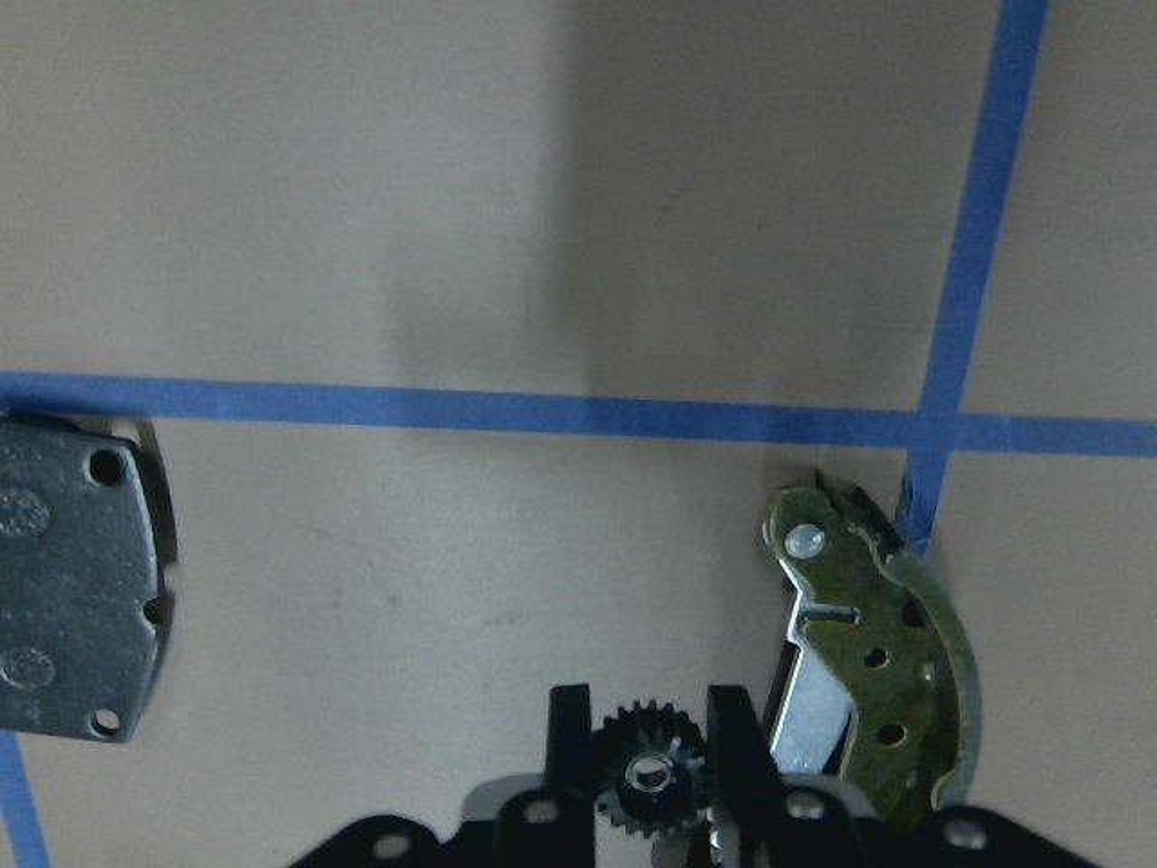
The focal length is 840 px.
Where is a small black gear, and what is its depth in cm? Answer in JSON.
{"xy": [648, 749], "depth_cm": 15.2}
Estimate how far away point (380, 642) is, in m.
0.224
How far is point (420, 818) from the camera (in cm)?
24.9
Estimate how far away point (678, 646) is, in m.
0.228
